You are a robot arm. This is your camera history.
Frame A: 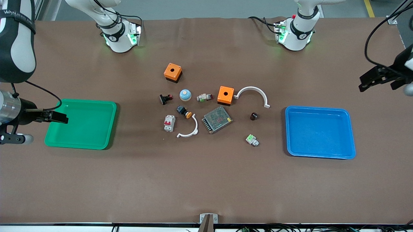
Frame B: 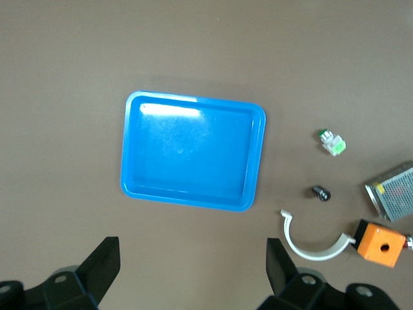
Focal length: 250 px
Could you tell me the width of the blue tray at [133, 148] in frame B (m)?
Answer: 0.336
